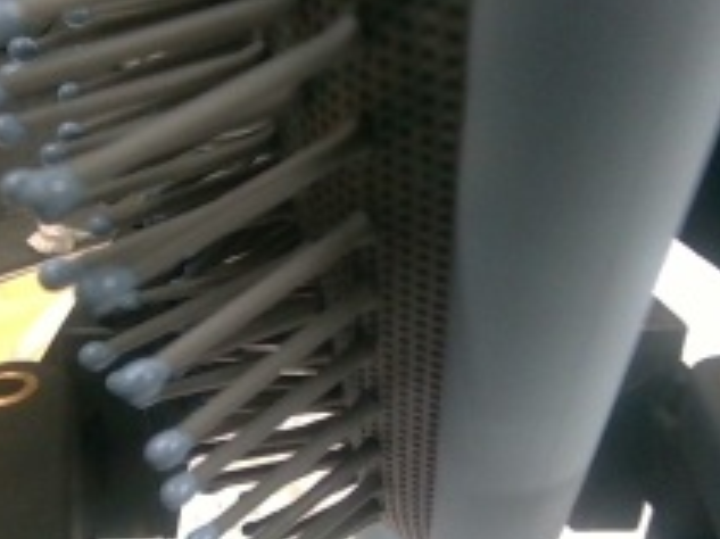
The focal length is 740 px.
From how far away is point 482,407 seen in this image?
0.070 meters

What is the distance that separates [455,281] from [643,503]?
0.047 m

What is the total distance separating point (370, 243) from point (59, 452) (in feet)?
0.115

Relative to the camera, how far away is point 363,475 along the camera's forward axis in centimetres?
8.8

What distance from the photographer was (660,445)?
8.6cm

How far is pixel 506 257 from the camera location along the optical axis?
2.36 inches

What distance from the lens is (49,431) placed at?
0.069 meters

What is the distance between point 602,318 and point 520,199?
1.4 cm

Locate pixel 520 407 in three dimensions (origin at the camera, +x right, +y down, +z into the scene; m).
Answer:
(0.015, 0.013, 0.069)

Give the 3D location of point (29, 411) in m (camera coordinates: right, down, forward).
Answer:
(-0.034, 0.014, 0.072)

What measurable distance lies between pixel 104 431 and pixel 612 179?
5.9cm

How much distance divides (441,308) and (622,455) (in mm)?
38

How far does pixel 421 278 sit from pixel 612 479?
43 mm

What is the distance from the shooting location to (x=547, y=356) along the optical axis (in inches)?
2.56

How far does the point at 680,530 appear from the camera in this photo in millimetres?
80

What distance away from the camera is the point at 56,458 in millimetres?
66

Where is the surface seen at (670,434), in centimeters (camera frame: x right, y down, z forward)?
(3.5, 1.9, 8.4)

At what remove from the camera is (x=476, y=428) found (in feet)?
0.236
